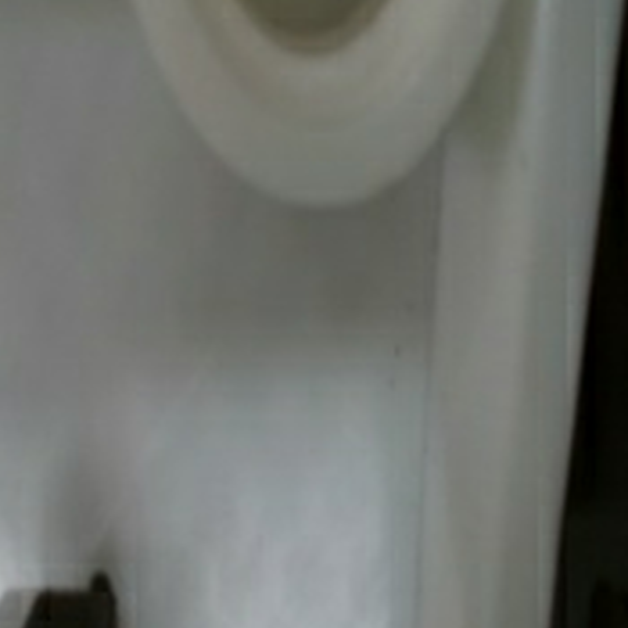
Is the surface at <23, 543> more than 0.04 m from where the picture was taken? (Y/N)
Y
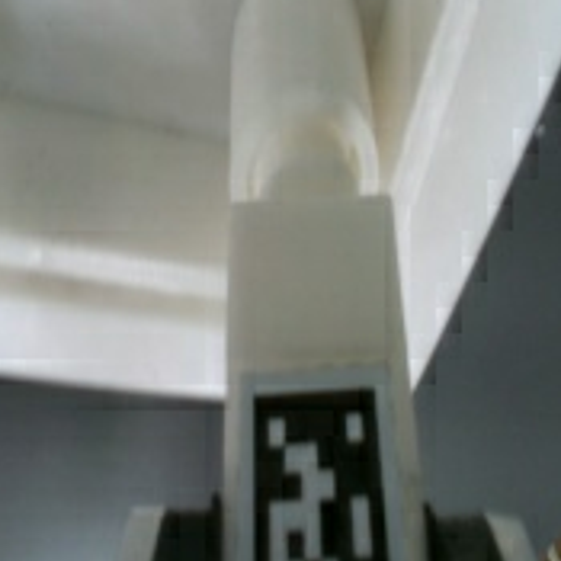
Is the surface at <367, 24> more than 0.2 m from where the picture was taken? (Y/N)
N
